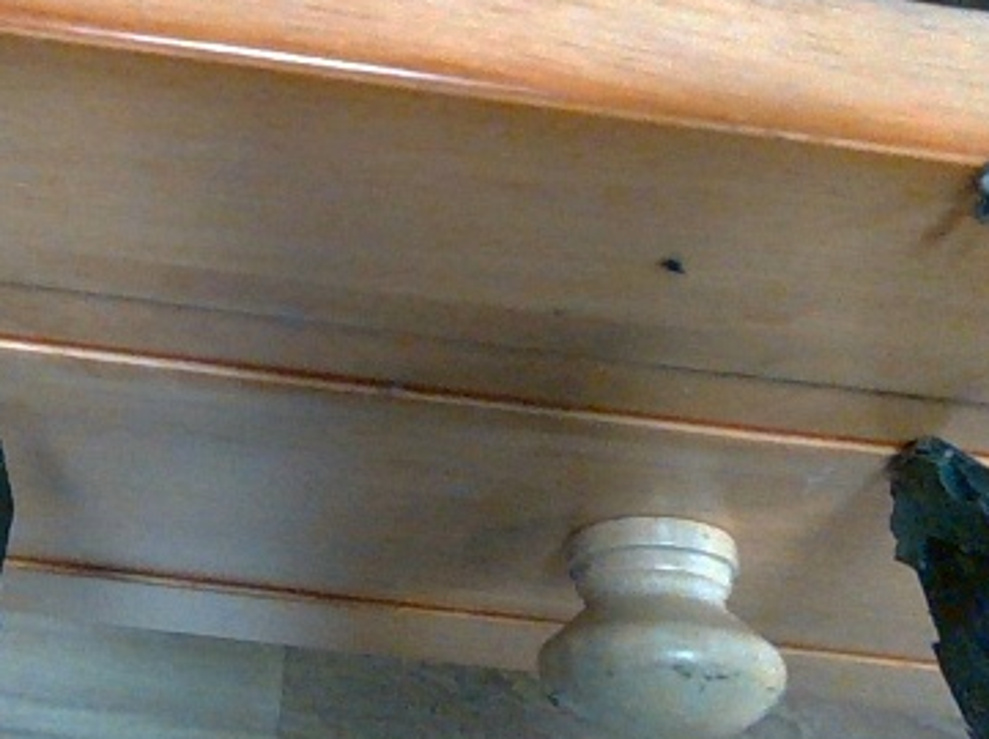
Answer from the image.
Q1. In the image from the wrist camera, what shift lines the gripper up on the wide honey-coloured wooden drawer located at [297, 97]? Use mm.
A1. left 11 mm; up 43 mm

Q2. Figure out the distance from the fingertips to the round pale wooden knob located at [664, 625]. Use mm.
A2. 25 mm

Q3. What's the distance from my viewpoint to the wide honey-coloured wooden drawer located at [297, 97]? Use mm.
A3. 66 mm

